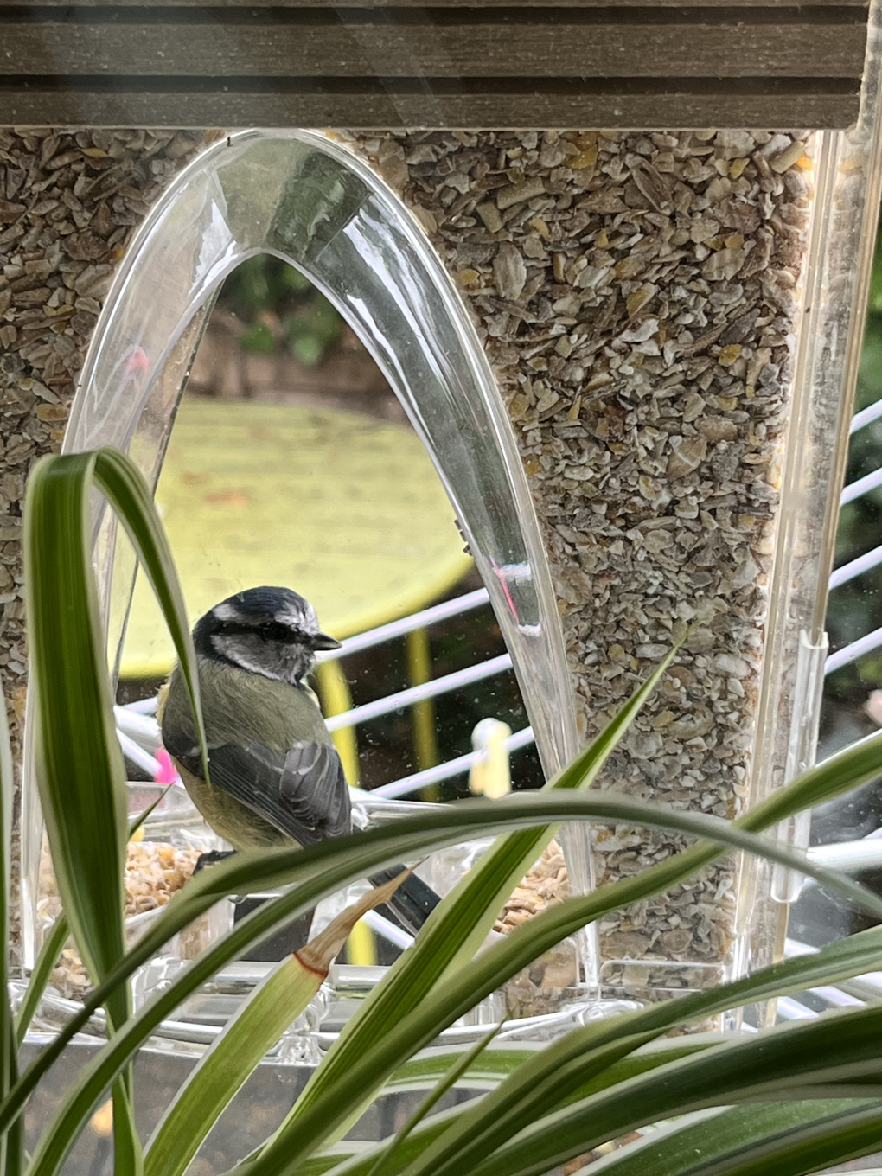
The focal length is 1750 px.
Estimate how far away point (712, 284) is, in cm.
46.8
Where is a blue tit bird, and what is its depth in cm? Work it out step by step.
Pixel: (267, 735)
Edge pixels: (213, 608), (413, 933)
Span in pixels = √((413 − 213)² + (933 − 608)²) = 382 px
True span ≈ 10.9 cm
Distance = focal length × true span / span in pixels = 1750 × 10.9 / 382 = 49.9 cm
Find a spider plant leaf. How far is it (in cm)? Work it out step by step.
Pixel: (460, 917)
Edge pixels: (284, 1133), (675, 649)
Span in pixels = √((675 − 284)² + (1133 − 649)²) = 622 px
True span ≈ 13.2 cm
Distance = focal length × true span / span in pixels = 1750 × 13.2 / 622 = 37.1 cm
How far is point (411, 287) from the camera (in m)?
0.477
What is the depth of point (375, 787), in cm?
52.0
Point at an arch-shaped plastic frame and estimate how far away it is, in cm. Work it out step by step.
Pixel: (387, 319)
Edge pixels: (169, 189), (575, 872)
Span in pixels = √((575 − 169)² + (872 − 189)²) = 795 px
True span ≈ 22.0 cm
Distance = focal length × true span / span in pixels = 1750 × 22.0 / 795 = 48.4 cm
